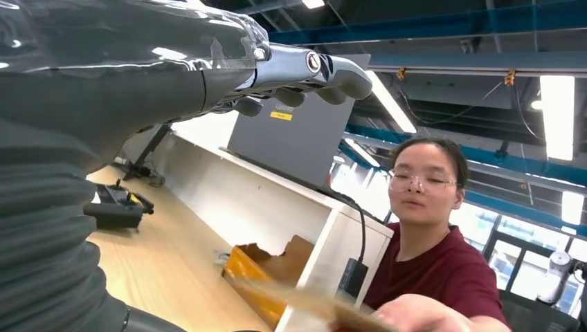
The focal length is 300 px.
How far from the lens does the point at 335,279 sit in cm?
52.8
